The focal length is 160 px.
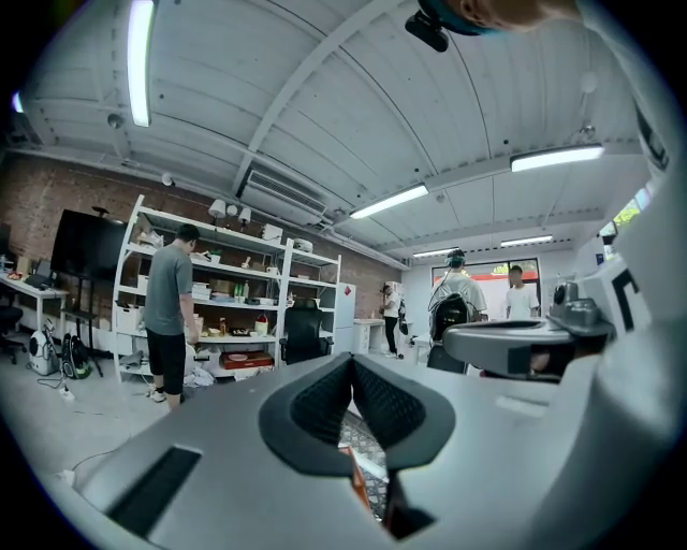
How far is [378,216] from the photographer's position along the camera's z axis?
9.892 ft

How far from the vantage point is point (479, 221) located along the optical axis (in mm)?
2656

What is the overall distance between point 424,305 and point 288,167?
5077 mm

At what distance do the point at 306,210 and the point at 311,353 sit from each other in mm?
2108

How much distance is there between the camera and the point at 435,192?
213.4 cm

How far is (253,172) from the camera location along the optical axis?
169.9 centimetres

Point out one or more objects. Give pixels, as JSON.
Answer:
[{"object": "box", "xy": [355, 481]}]

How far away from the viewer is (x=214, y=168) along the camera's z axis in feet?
5.585

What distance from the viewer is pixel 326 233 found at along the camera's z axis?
125.39 inches

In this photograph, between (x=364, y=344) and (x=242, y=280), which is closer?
(x=242, y=280)

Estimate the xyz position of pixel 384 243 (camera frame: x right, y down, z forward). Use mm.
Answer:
(1040, -786, 4278)

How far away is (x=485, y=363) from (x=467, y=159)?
7.778 ft

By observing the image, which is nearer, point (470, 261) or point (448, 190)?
point (448, 190)

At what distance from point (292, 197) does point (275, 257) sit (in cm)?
100.9

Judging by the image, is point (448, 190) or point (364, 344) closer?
point (448, 190)

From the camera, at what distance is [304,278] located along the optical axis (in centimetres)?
232.8

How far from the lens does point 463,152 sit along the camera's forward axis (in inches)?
53.11

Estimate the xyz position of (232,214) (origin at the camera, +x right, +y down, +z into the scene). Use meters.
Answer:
(-1.424, -0.725, 1.712)
